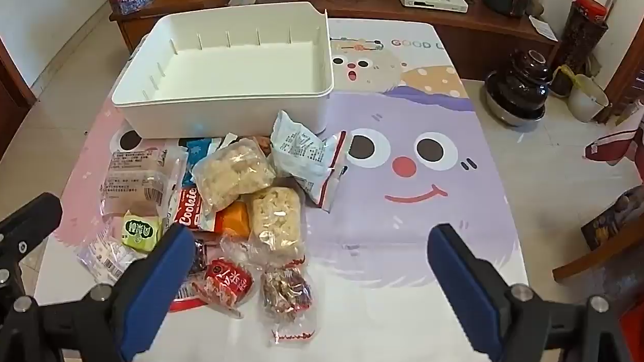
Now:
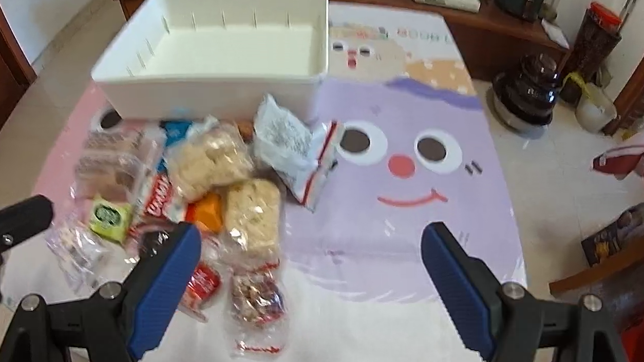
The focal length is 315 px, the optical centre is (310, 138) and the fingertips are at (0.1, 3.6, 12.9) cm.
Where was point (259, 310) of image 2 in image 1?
[290, 301]
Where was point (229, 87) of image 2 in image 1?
[246, 105]
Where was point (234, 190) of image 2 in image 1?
[258, 198]
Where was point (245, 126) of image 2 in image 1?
[262, 139]
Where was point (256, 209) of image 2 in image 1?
[280, 213]
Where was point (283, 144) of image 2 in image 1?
[299, 154]
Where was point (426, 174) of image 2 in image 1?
[427, 172]
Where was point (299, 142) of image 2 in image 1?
[314, 151]
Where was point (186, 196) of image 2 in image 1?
[216, 206]
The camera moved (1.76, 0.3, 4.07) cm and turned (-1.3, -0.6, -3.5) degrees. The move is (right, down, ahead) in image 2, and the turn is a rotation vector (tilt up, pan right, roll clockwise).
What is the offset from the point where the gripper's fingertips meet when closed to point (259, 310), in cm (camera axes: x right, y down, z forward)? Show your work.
Same point in image 1: (290, 301)
Lens distortion: too large to triangulate
Estimated depth ≈ 23.9 cm
Right of the camera ≈ -4.4 cm
Down from the camera ≈ 14.7 cm
From the fingertips = (right, down, depth) - fingertips = (-4.4, 14.7, 23.9) - (0.1, 3.6, 12.9) = (-4.5, 11.1, 11.0) cm
Would closing now pinch that exact spot? no
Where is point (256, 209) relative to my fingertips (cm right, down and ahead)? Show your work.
Same point in image 1: (280, 213)
Lens distortion: small
With the camera's turn undone = (280, 213) rotated by (1.3, 0.6, 3.5) degrees = (279, 204)
Disparity in x = 279 - 256 = 23 px
Pixels from centre = 279 - 310 = -31 px
Depth = (focal length × move right - pixels from centre × move ahead) / disparity = (315 × 1.76 - (-31) × 4.07) / 23 = (554.4 - (-126.17)) / 23 = 680.57 / 23 = 29.6 cm
Right of the camera ≈ -5.2 cm
Down from the camera ≈ 6.8 cm
From the fingertips = (right, down, depth) - fingertips = (-5.2, 6.8, 29.6) - (0.1, 3.6, 12.9) = (-5.3, 3.2, 16.7) cm
Would closing now pinch that exact spot? no
